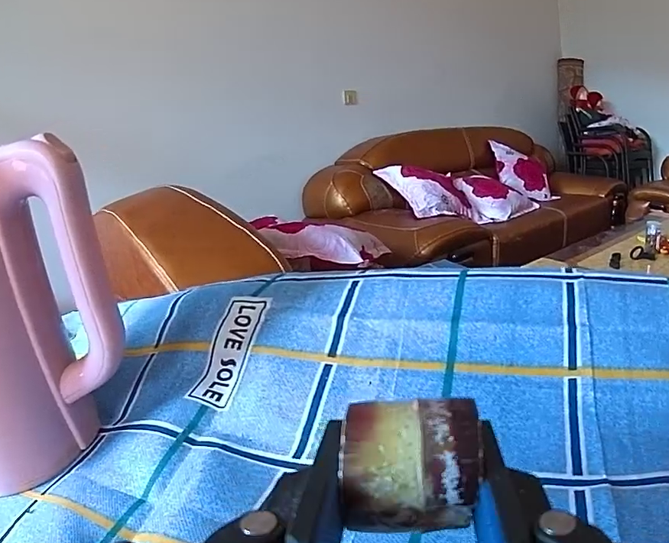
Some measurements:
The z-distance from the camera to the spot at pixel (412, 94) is 2.91 m.
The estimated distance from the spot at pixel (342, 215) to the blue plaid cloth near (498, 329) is 2.11 m.
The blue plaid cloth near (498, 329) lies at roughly 0.29 m from the camera.
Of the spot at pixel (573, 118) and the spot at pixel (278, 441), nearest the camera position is the spot at pixel (278, 441).
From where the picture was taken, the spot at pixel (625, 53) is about 3.31 m away.
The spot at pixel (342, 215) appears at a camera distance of 2.37 m.
